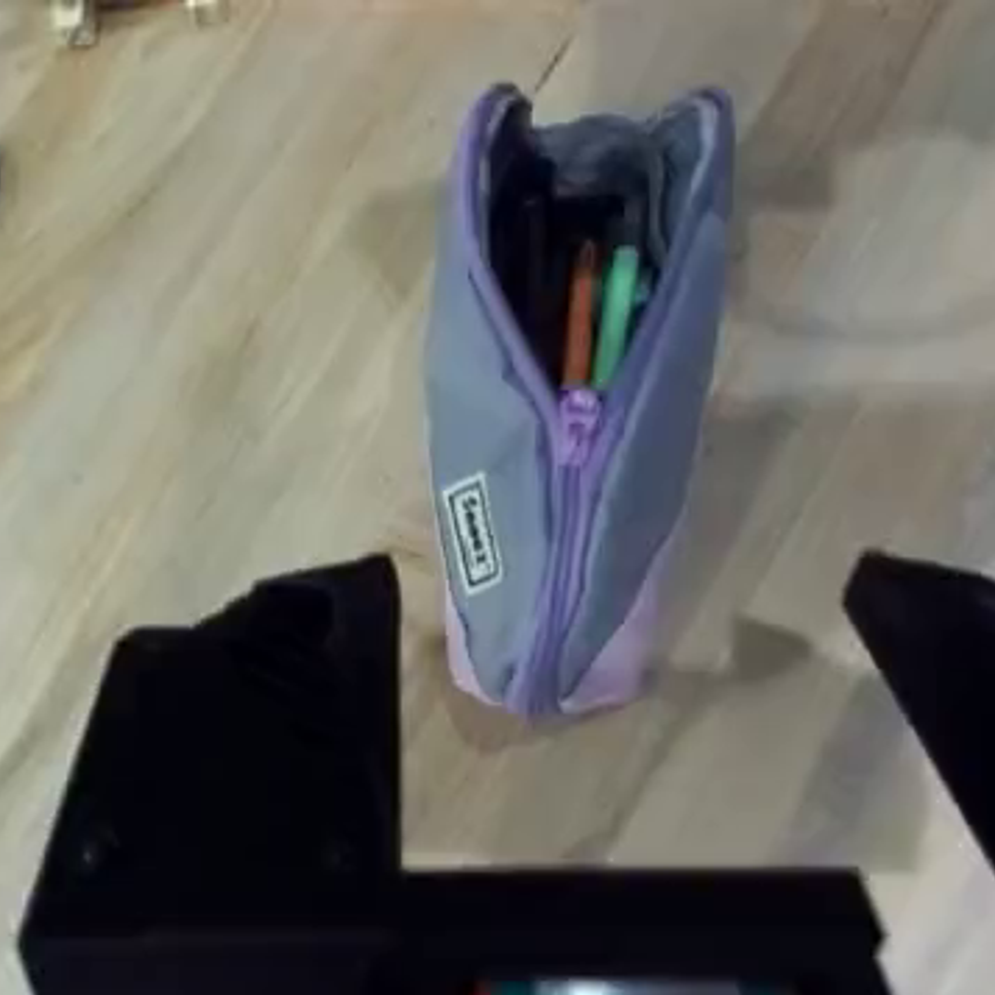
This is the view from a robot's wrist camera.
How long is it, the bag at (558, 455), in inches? about 8.8 in
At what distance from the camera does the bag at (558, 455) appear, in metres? about 0.311 m
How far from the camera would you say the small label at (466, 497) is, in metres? about 0.353 m
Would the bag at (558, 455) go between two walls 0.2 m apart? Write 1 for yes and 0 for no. 1
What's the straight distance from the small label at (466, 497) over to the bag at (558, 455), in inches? about 2.0 in
